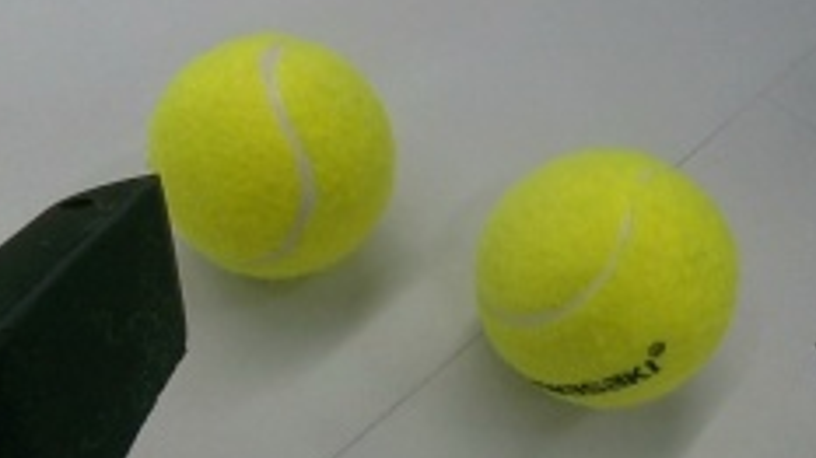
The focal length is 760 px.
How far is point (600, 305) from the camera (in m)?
0.170
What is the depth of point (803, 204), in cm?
27.0
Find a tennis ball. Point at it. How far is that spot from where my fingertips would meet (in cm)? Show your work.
Where the fingertips would meet: at (494, 246), depth ≈ 10.8 cm
Tennis ball: at (604, 246), depth ≈ 17.0 cm
Forward = object depth - fingertip depth = 17.0 - 10.8 = 6.2 cm
Right of the fingertips ≈ 2.7 cm
Down from the fingertips ≈ -0.3 cm
Total distance = sqrt(forward^2 + right^2 + down^2) = sqrt(6.2^2 + 2.7^2 + (-0.3)^2) = 6.8 cm
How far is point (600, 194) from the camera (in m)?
0.175
